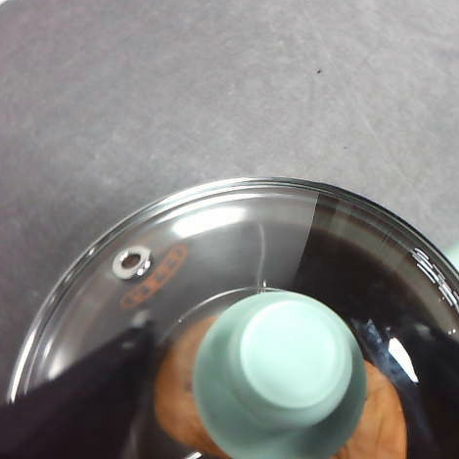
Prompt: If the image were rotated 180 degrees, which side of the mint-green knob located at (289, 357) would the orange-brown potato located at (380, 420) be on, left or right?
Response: left

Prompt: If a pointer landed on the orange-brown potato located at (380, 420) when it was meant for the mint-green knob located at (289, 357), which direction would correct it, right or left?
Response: left

